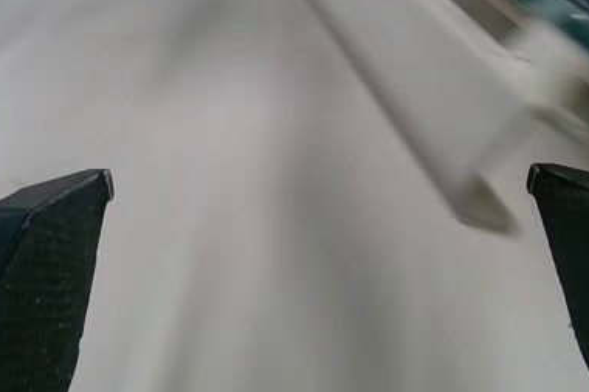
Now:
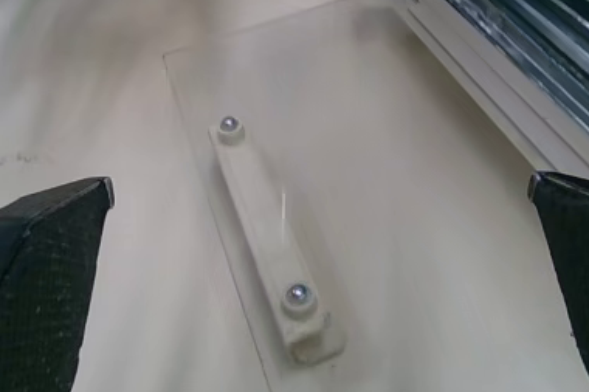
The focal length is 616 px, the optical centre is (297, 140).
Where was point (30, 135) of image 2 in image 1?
[32, 155]
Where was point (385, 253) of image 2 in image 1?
[492, 311]
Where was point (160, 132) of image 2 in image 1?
[187, 150]
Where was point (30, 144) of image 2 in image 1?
[31, 166]
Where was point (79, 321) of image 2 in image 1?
on the gripper
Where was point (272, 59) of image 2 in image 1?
[322, 62]
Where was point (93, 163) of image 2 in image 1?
hidden
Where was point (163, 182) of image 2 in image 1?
[191, 212]
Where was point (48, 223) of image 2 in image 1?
on the gripper
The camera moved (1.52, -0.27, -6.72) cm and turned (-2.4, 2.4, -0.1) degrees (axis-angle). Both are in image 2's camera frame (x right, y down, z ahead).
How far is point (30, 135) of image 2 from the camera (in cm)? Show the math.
Same point in image 1: (32, 155)
Lens distortion: small
Corrected for the turn = (32, 155) rotated by (2.4, -2.4, 0.1) degrees = (1, 129)
Shift in x = 1 - 30 = -29 px
Pixels from centre = 1 - 297 = -296 px
Depth = (focal length * move right - pixels from centre * move ahead) / shift = (616 * 1.52 - (-296) * (-6.72)) / (-29) = (936.32 - 1989.12) / (-29) = -1052.8 / (-29) = 36.3 cm
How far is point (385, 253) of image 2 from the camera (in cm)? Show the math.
Same point in image 1: (492, 311)
Lens distortion: small
Corrected for the turn = (492, 311) rotated by (2.4, -2.4, 0.1) degrees = (462, 282)
Shift in x = 462 - 385 = 77 px
Pixels from centre = 462 - 297 = 165 px
Depth = (focal length * move right - pixels from centre * move ahead) / shift = (616 * 1.52 - 165 * (-6.72)) / 77 = (936.32 - (-1108.8)) / 77 = 2045.12 / 77 = 26.6 cm
